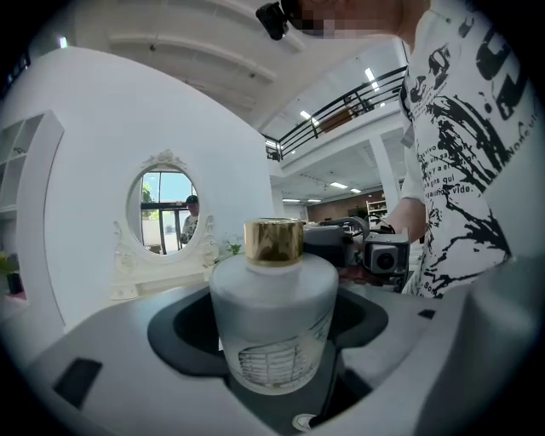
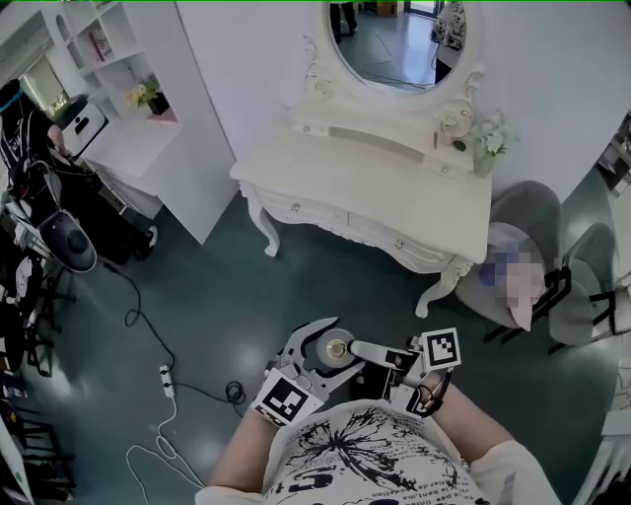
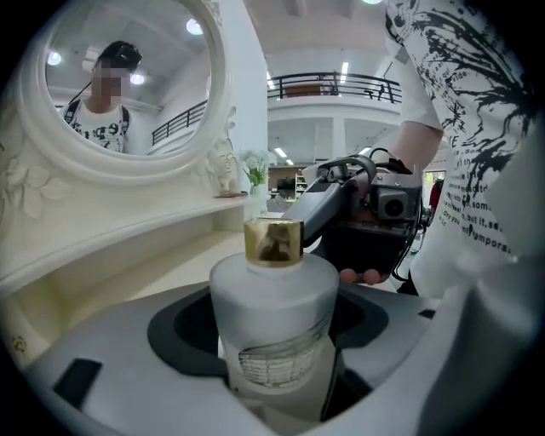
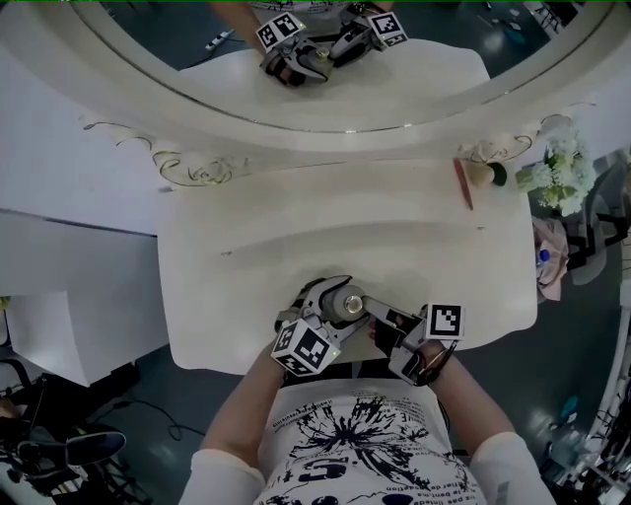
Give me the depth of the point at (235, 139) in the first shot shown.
1084 mm
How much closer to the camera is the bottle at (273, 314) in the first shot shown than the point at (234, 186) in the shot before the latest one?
349 mm
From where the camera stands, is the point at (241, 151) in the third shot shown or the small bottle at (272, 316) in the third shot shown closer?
The small bottle at (272, 316) in the third shot shown
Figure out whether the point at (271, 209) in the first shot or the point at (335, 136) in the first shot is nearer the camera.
The point at (271, 209) in the first shot
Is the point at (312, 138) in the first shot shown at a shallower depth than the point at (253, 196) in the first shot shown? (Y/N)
N
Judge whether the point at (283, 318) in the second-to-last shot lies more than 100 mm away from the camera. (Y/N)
N
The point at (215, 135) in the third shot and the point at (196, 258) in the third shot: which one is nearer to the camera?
The point at (196, 258) in the third shot
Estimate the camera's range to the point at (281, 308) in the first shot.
63 mm
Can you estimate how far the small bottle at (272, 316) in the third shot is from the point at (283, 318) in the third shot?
6 mm
